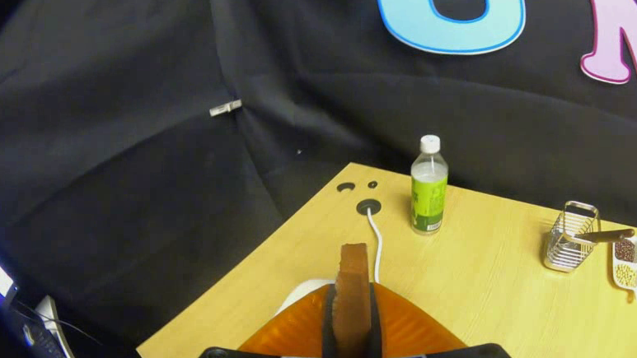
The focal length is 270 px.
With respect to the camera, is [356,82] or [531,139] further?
[356,82]

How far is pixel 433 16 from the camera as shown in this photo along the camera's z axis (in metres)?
0.395

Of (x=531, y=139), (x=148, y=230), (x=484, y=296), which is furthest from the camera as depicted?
(x=148, y=230)

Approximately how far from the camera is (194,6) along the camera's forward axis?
0.538 metres

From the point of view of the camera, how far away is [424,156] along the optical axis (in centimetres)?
39.8

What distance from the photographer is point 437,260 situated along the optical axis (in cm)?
41.6

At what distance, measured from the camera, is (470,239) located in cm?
43.7

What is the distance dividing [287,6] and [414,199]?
0.610 metres

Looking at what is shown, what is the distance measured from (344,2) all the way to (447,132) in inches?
16.33

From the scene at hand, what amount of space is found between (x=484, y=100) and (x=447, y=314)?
45.9 centimetres

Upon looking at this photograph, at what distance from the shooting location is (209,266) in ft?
2.460

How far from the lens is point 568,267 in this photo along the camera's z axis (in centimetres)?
28.4

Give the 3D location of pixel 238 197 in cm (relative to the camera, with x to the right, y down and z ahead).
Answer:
(-25.0, 6.4, 81.7)

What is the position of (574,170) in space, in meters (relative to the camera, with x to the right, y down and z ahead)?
(0.544, -0.021, 0.385)

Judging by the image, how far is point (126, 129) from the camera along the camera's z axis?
0.512m

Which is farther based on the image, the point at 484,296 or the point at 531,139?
the point at 531,139

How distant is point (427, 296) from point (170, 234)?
641 mm
